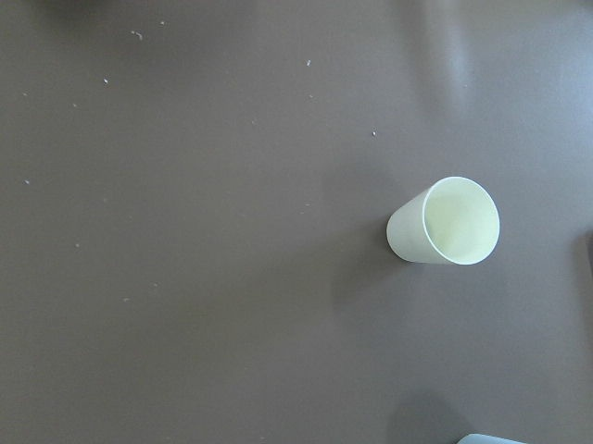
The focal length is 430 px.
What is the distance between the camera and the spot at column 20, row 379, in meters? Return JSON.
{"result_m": 0.324}
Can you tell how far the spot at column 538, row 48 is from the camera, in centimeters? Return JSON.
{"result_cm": 54.8}
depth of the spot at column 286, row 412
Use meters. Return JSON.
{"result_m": 0.375}
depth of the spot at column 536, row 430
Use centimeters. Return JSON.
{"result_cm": 44.4}
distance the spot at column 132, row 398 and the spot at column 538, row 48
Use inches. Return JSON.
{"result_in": 23.9}
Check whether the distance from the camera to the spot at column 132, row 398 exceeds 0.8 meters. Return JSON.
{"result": false}
